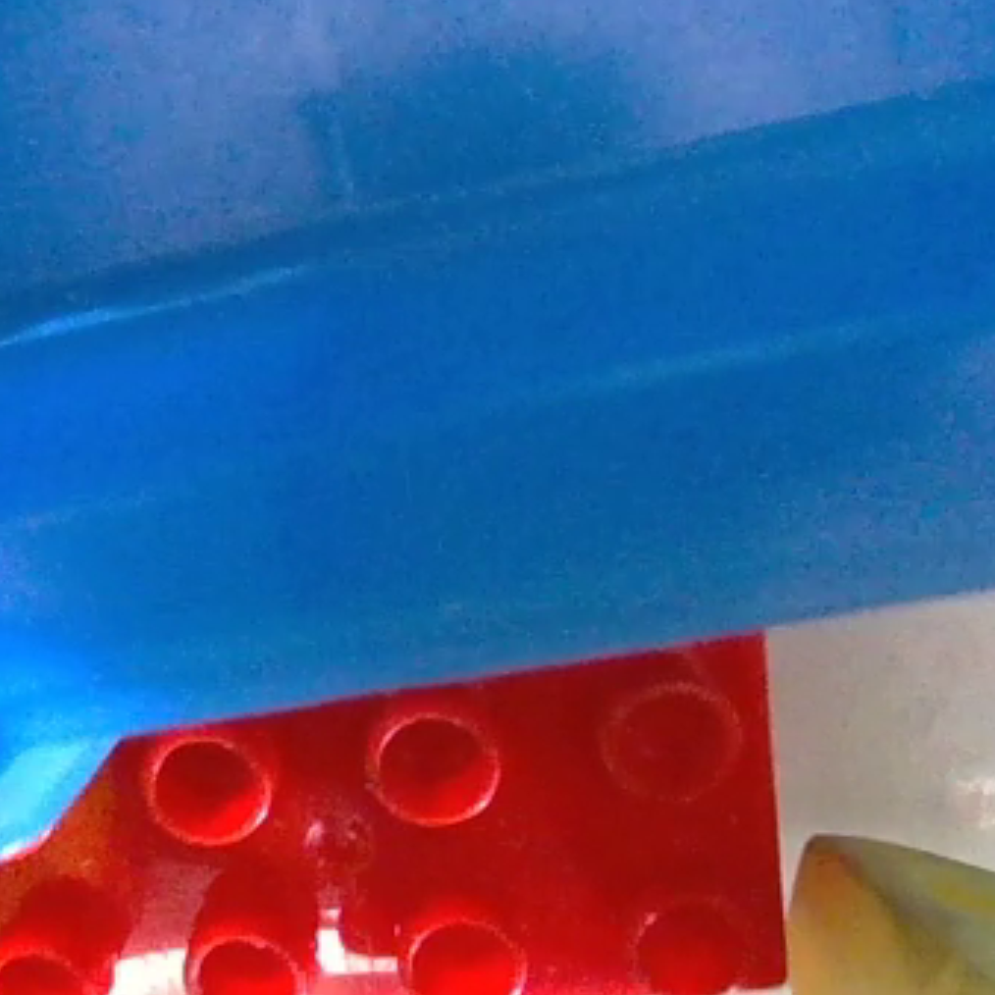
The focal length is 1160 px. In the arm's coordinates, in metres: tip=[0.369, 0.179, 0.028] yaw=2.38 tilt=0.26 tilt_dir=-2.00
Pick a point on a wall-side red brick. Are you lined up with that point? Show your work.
Wall-side red brick: at (434, 875)
Going straight down, the gripper lands at: (355, 890)
Gap right in the image ~ 0.006 m
Gap up in the image ~ 0.007 m
Image right, in the arm's axes = (cos(yaw), sin(yaw)) = (cos(2.38), sin(2.38)) = (-0.724, 0.690)
Image up, in the arm's axes = (-sin(yaw), cos(yaw)) = (-0.690, -0.724)
Move = gap right * image right + gap up * image up = 0.006 * (-0.724, 0.690) + 0.007 * (-0.690, -0.724) = (-0.009, -0.001) m
New position = tip + move = (0.369, 0.179) + (-0.009, -0.001) = (0.360, 0.178) m
Length of the move = sqrt((-0.009)**2 + (-0.001)**2) = 0.009 m
Lined up (within 0.02 m)? 0.009 < 0.02, so yes
